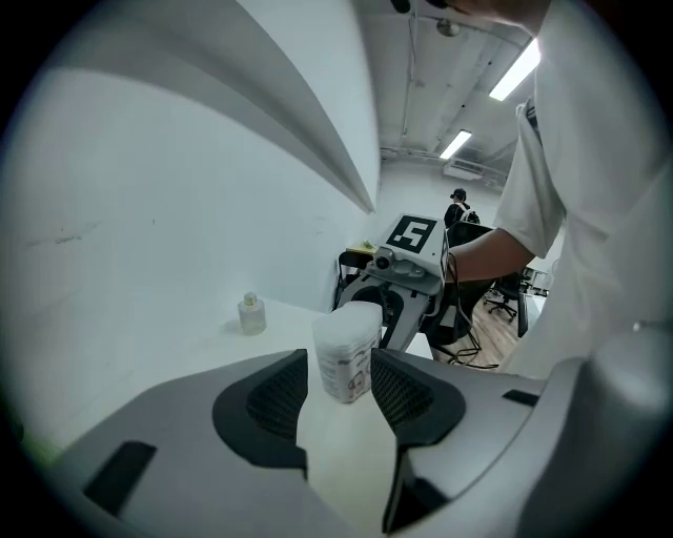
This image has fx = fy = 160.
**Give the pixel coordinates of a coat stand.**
I can't see the coat stand here.

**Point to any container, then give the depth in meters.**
(344,355), 0.112m

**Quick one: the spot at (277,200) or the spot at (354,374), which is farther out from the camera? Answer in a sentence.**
Between the spot at (354,374) and the spot at (277,200), the one lying at greater depth is the spot at (277,200).

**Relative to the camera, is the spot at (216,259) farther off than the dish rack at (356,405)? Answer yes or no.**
I don't see a dish rack.

